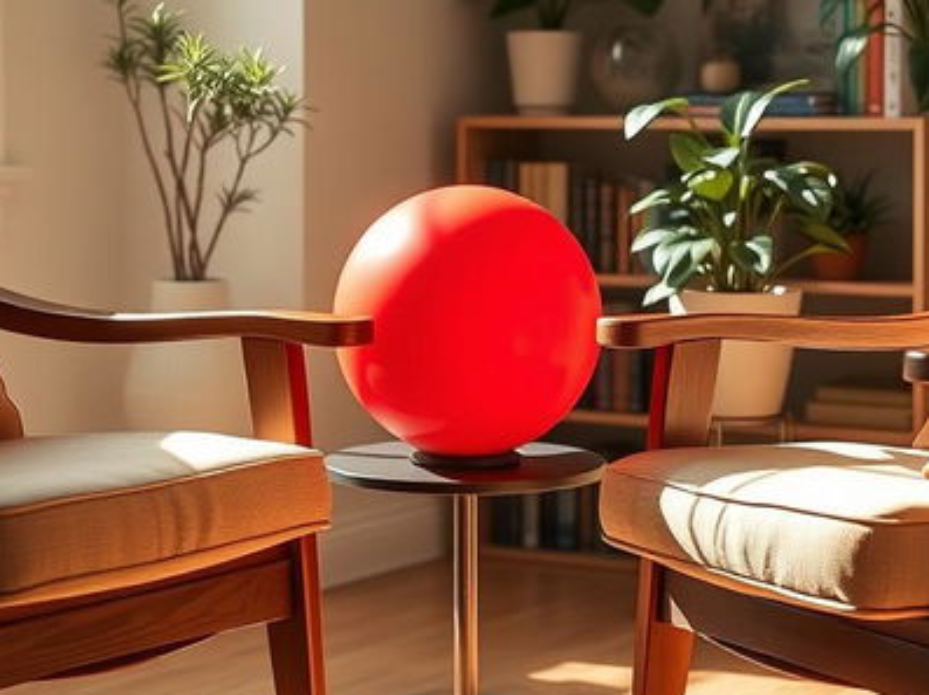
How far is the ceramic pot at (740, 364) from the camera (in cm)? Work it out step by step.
Endpoints: (735, 292), (735, 421)
Physical size ≈ 24.0 cm
Size in pixels = 421 − 292 = 129 px
Focal length ≈ 2250 px
Distance from the camera = focal length × physical size ÷ size in pixels = 2250 × 24.0 ÷ 129 = 418.6 cm
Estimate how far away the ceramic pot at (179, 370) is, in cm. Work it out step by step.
Endpoints: (186, 280), (186, 430)
Physical size ≈ 27.3 cm
Size in pixels = 430 − 280 = 150 px
Distance from the camera = focal length × physical size ÷ size in pixels = 2250 × 27.3 ÷ 150 = 409.5 cm
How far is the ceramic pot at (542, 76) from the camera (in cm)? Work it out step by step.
Endpoints: (542, 29), (542, 113)
Physical size ≈ 17.5 cm
Size in pixels = 113 − 29 = 84 px
Distance from the camera = focal length × physical size ÷ size in pixels = 2250 × 17.5 ÷ 84 = 468.8 cm
